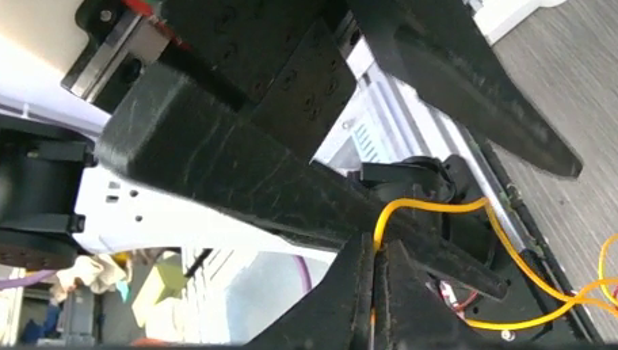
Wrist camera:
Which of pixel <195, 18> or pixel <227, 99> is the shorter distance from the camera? Pixel <195, 18>.
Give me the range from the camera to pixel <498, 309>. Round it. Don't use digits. Nineteen inches.
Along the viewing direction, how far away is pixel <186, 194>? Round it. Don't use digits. Five inches.
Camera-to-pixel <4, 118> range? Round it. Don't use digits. Sixteen inches.
